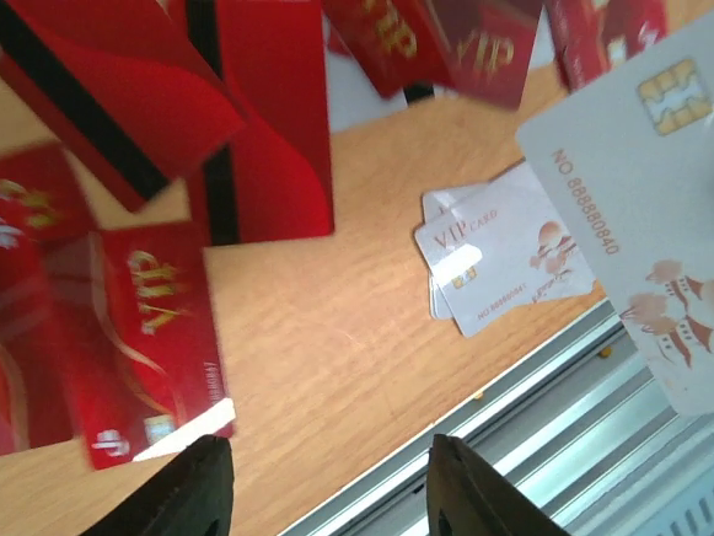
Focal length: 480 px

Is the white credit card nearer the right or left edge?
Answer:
right
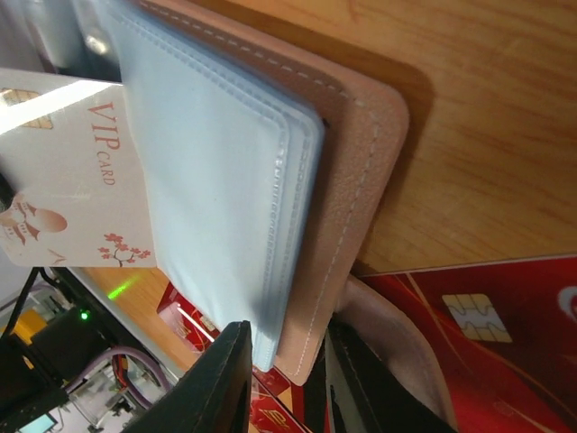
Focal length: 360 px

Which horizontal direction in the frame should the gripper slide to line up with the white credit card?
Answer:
left
